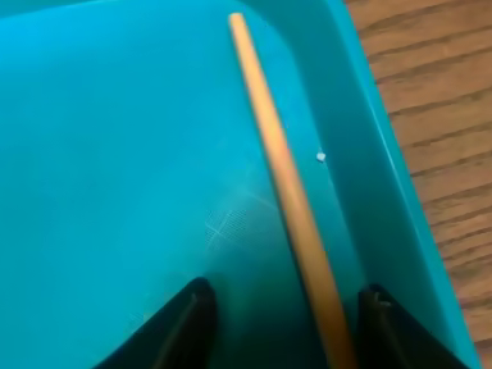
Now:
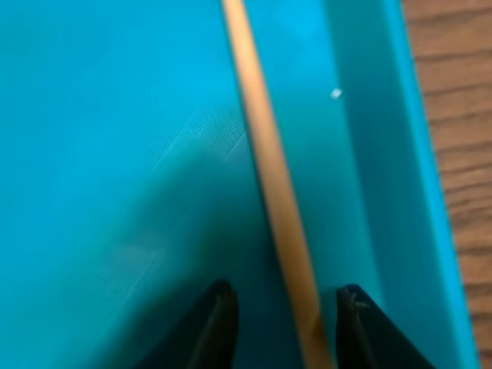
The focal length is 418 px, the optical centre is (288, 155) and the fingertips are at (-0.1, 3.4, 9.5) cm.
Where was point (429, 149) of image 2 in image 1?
[417, 203]
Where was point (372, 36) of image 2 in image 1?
[346, 98]
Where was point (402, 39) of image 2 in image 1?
[375, 97]
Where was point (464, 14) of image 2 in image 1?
[440, 64]
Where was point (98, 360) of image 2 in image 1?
out of view
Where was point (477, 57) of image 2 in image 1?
[460, 102]
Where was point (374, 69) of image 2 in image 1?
[353, 129]
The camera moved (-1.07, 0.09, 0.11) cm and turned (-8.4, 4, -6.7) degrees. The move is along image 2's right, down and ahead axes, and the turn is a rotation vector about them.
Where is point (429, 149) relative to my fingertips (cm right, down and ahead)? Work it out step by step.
Match in image 1: (417, 203)
Lens distortion: small
Without the rotation = (417, 203) rotated by (8.4, -4, 6.7) degrees = (382, 154)
Disparity in x = 382 - 429 = -47 px
Pixels from centre = 382 - 288 = 94 px
Depth = (focal length × move right - pixels from centre × move ahead) / disparity = (418 × (-1.07) - 94 × 0.11) / (-47) = (-447.26 - 10.34) / (-47) = -457.6 / (-47) = 9.7 cm
Right of the camera = (x - centre x) × depth / focal length = (429 - 288) × 9.7 / 418 = 3.3 cm
Down from the camera = (y - centre y) × depth / focal length = (149 - 155) × 9.7 / 418 = -0.1 cm
From the fingertips = (right, down, depth) - fingertips = (3.3, -0.1, 9.7) - (-0.1, 3.4, 9.5) = (3.4, -3.5, 0.2) cm
Would closing now pinch that exact spot? no
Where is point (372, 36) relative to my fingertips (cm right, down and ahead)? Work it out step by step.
Match in image 1: (346, 98)
Lens distortion: small
Without the rotation = (346, 98) rotated by (8.4, -4, 6.7) degrees = (328, 40)
Disparity in x = 328 - 372 = -44 px
Pixels from centre = 328 - 288 = 40 px
Depth = (focal length × move right - pixels from centre × move ahead) / disparity = (418 × (-1.07) - 40 × 0.11) / (-44) = (-447.26 - 4.4) / (-44) = -451.66 / (-44) = 10.3 cm
Right of the camera = (x - centre x) × depth / focal length = (372 - 288) × 10.3 / 418 = 2.1 cm
Down from the camera = (y - centre y) × depth / focal length = (36 - 155) × 10.3 / 418 = -2.9 cm
From the fingertips = (right, down, depth) - fingertips = (2.1, -2.9, 10.3) - (-0.1, 3.4, 9.5) = (2.2, -6.3, 0.8) cm
Would closing now pinch that exact spot? no
